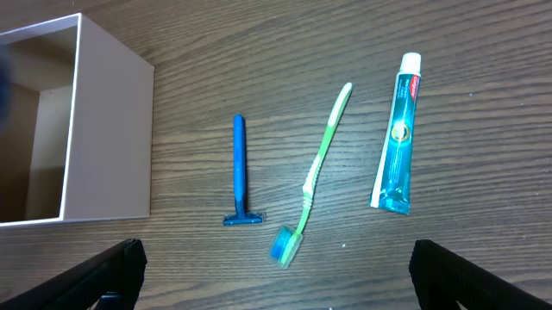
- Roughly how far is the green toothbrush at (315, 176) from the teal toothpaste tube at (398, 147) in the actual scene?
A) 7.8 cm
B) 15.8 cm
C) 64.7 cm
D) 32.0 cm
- A
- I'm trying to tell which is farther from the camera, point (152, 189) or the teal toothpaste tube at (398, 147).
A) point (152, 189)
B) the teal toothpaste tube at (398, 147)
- A
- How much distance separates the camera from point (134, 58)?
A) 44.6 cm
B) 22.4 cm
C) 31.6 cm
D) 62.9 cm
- C
